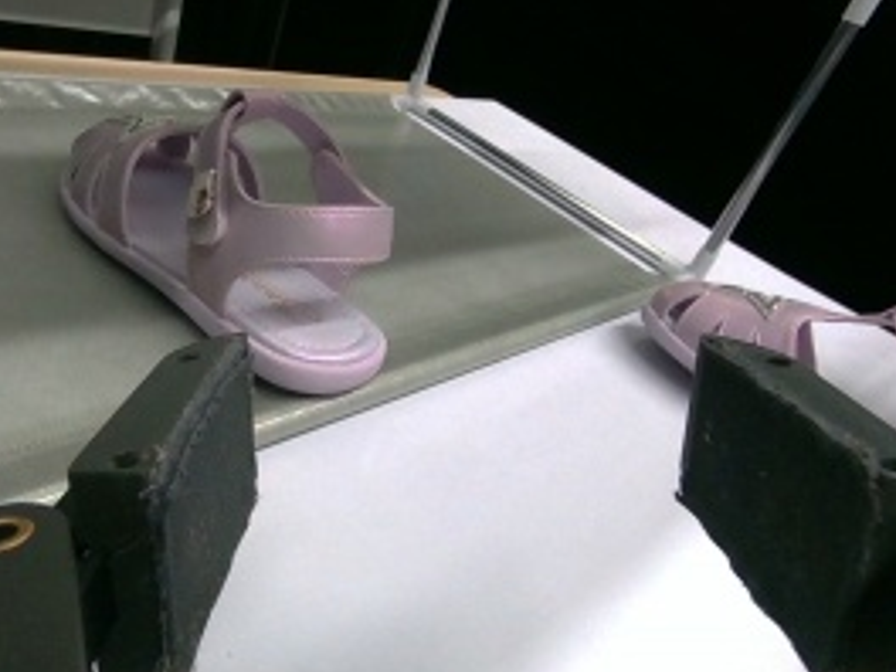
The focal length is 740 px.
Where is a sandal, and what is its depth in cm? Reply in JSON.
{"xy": [249, 259], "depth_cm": 23.0}
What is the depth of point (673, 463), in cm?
29.5
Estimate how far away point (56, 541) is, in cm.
6.5
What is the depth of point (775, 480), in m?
0.08
